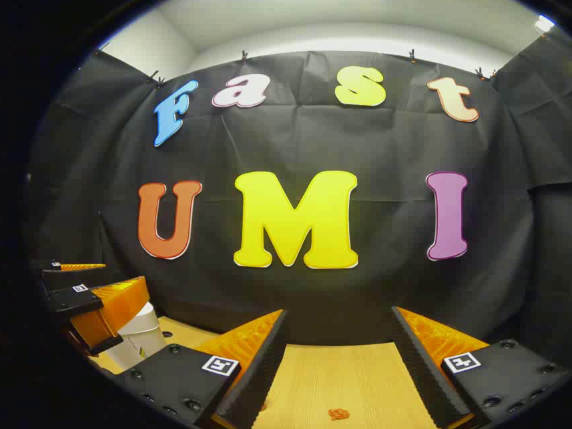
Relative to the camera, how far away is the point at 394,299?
1.677 ft

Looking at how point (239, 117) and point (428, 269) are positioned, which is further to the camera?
point (239, 117)

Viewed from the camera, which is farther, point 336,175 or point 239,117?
point 239,117

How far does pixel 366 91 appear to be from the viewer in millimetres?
610

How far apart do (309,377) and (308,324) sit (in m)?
0.195

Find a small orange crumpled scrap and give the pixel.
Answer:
(338, 413)

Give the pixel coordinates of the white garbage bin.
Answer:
[141, 334]

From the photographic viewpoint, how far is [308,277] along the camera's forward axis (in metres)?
0.560

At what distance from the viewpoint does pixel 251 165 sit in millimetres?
636

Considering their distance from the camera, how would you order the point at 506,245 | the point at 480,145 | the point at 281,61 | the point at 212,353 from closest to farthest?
1. the point at 212,353
2. the point at 506,245
3. the point at 480,145
4. the point at 281,61

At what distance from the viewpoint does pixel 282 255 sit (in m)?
0.576

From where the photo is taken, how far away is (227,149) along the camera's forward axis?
66.7 centimetres

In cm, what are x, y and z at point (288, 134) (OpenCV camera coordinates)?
(-0.3, -28.0, 62.5)

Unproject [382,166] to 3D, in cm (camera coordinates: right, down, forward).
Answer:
(26.8, -15.8, 54.7)

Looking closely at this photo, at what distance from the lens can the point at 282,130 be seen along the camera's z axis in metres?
0.632

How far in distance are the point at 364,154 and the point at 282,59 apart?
634mm

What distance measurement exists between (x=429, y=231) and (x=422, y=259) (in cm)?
9.3

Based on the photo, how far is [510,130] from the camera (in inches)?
17.06

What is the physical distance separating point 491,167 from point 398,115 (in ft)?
1.297
